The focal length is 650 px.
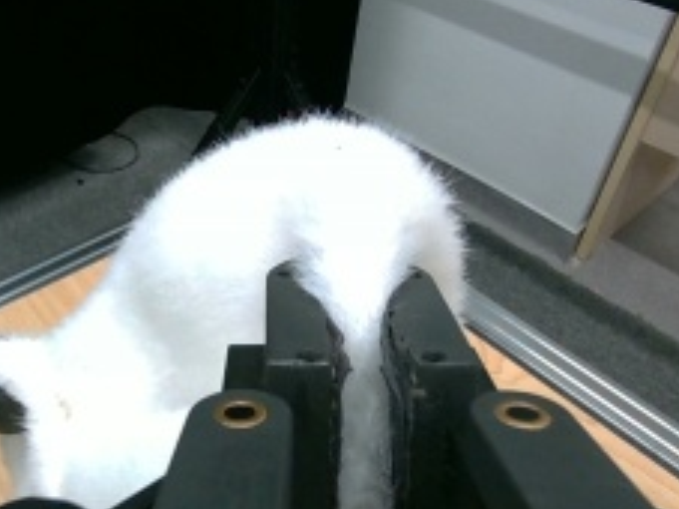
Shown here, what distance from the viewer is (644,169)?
1490mm

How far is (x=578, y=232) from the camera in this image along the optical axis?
4.900ft

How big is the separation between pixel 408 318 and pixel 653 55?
1310mm

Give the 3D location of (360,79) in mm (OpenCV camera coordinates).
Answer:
(51, -466, 1755)

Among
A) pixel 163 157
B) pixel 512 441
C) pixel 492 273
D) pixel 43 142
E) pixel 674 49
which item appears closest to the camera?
pixel 512 441

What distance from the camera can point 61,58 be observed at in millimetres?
1499

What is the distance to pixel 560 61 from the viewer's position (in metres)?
1.346

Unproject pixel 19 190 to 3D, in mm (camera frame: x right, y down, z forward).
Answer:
(-815, -164, 1590)

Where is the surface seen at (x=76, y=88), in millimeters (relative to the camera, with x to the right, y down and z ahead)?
(-657, -413, 1575)

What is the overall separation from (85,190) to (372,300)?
165.6cm

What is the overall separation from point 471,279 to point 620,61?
1.701ft

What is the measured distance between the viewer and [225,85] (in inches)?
75.21

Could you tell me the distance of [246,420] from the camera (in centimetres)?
6.9

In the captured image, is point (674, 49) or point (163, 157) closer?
point (674, 49)

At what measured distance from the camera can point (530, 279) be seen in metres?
1.475

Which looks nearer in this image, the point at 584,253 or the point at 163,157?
the point at 584,253

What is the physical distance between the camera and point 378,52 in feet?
5.492

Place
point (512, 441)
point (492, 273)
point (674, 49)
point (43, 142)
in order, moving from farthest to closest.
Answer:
1. point (43, 142)
2. point (492, 273)
3. point (674, 49)
4. point (512, 441)

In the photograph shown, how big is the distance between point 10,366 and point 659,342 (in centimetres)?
136.9

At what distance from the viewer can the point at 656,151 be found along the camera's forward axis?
1.473m

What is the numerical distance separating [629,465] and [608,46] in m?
1.025

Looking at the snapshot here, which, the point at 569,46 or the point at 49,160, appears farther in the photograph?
the point at 49,160

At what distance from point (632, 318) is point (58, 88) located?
1.410 m
